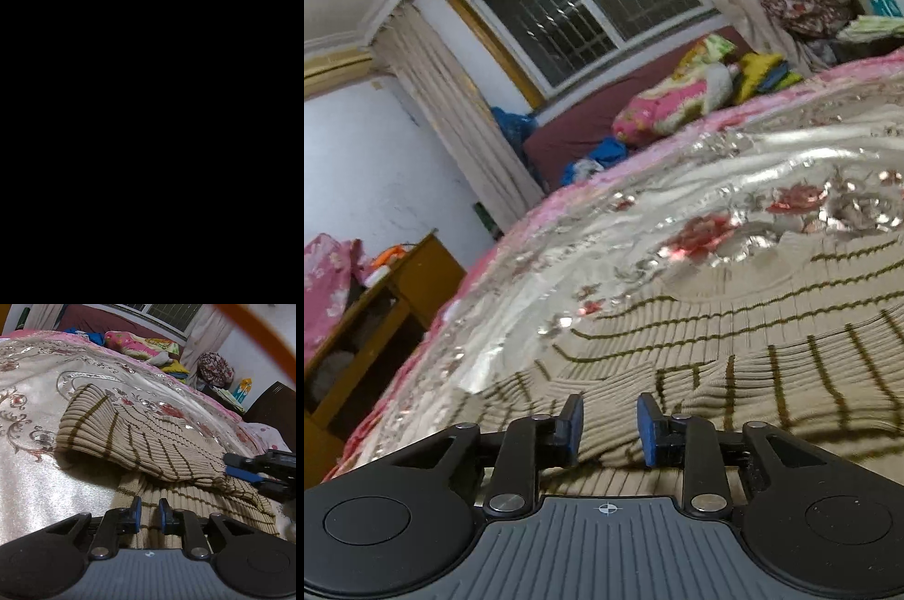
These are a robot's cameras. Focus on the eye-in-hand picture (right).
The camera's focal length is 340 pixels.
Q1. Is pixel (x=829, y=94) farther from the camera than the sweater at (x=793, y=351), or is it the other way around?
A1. pixel (x=829, y=94)

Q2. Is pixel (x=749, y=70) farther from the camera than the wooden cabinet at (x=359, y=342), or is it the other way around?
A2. pixel (x=749, y=70)

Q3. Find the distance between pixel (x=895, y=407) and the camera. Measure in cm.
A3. 11.3 cm

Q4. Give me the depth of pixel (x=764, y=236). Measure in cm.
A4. 32.8 cm

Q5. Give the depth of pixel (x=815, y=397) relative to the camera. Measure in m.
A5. 0.143 m

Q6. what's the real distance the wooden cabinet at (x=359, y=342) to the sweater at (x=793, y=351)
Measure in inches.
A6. 54.8 in

